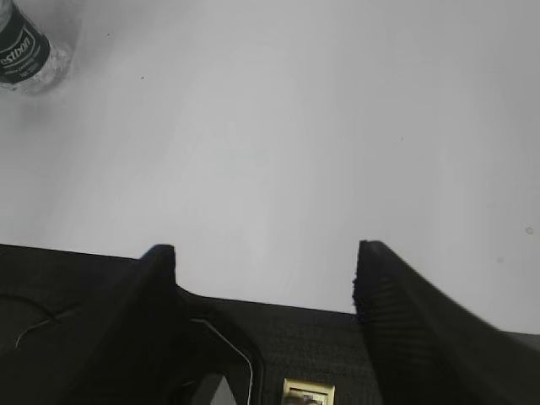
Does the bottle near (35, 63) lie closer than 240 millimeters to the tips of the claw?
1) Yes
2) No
2)
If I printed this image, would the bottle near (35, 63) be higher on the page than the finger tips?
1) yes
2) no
1)
